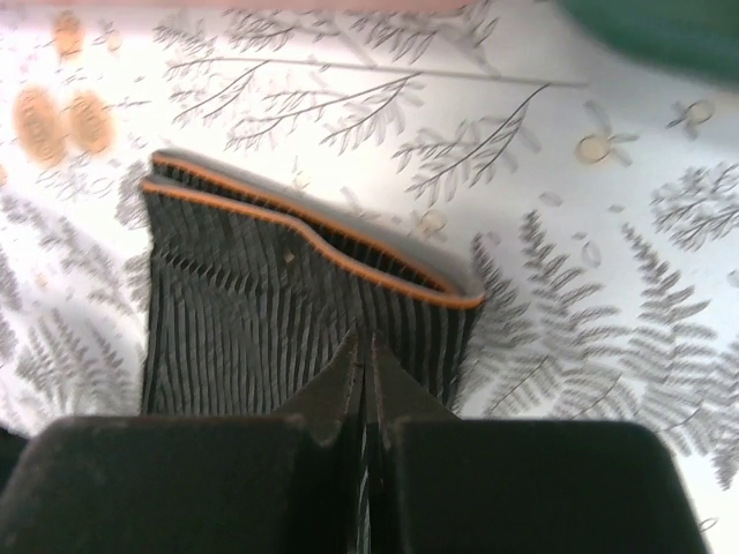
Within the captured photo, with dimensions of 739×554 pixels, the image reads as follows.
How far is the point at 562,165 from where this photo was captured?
14.3cm

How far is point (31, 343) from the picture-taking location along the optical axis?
12.04 inches

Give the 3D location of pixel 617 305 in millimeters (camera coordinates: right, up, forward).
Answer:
(82, -8, 149)

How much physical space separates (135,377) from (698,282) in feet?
0.918

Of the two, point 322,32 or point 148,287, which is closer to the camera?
point 322,32

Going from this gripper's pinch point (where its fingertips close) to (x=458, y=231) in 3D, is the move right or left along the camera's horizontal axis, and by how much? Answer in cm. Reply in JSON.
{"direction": "right", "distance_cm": 3.3}

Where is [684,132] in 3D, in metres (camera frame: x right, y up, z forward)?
(0.089, 0.043, 0.128)

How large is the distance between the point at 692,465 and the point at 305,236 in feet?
0.527

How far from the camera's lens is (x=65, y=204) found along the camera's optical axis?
0.247 metres

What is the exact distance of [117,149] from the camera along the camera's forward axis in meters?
0.218

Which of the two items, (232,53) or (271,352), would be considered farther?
(271,352)

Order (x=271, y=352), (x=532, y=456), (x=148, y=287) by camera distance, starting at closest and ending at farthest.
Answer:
(x=532, y=456) < (x=271, y=352) < (x=148, y=287)

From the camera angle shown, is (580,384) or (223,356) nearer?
(580,384)

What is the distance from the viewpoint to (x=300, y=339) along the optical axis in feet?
0.659

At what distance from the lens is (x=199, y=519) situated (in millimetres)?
30

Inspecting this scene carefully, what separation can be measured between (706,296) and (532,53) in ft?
0.299

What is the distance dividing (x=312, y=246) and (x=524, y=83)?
9.3 centimetres

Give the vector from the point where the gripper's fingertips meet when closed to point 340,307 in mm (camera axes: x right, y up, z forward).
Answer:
(-11, 9, 33)

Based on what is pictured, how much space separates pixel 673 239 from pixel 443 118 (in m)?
0.081

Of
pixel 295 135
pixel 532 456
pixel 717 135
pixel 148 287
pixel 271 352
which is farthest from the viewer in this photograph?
pixel 148 287

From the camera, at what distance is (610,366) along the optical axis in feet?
0.510

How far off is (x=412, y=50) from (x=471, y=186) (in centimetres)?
4.9

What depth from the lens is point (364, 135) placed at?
0.166 metres

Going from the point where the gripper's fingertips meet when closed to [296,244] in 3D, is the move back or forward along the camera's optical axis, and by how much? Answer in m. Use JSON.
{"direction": "forward", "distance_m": 0.033}

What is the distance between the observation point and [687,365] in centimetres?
14.6

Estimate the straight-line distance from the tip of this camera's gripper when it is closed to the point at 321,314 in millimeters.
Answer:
45

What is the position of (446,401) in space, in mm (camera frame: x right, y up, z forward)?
(30, -47, 179)
